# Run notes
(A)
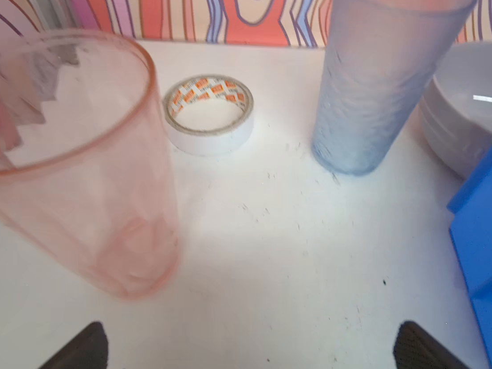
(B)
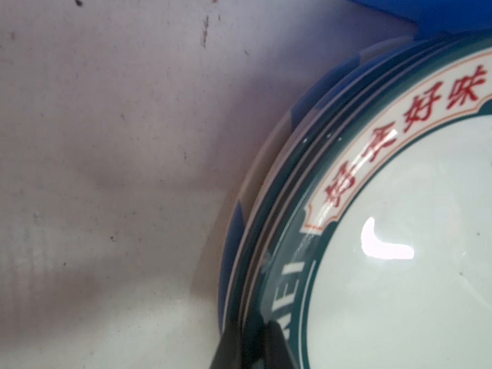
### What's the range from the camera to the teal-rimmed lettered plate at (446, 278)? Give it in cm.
12.9 centimeters.

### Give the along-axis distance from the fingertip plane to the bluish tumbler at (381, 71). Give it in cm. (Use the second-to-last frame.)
13.1 centimeters.

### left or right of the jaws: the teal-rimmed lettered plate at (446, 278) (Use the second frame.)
Right.

